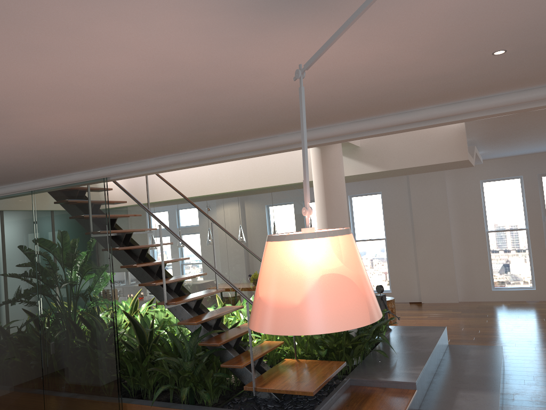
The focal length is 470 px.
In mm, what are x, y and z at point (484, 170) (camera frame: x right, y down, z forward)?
(4100, -676, 9147)

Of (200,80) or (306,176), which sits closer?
(306,176)

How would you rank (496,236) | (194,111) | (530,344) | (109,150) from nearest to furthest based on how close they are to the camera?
1. (194,111)
2. (109,150)
3. (530,344)
4. (496,236)

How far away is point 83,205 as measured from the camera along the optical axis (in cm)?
412

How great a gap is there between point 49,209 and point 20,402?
1.87 m

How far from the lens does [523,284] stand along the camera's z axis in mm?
8906

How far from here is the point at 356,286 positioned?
116 cm

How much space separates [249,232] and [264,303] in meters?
5.04

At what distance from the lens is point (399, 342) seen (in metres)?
5.20

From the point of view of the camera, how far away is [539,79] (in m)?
2.35

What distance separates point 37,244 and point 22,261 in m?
0.26

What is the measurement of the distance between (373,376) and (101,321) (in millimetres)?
2389

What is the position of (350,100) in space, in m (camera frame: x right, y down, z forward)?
(0.40, -0.54, 2.44)

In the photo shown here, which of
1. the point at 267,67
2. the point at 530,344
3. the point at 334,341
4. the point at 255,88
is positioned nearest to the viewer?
the point at 267,67

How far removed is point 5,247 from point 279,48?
404cm

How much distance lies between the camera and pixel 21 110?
212cm

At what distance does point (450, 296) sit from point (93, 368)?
7.28 m

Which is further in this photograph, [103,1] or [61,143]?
[61,143]

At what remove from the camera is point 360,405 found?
12.0 feet

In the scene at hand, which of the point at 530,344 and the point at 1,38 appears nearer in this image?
the point at 1,38

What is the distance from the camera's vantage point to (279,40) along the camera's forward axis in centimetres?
159

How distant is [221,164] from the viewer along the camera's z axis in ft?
20.5

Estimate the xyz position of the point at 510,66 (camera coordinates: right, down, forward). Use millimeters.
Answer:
(1052, -614, 2098)
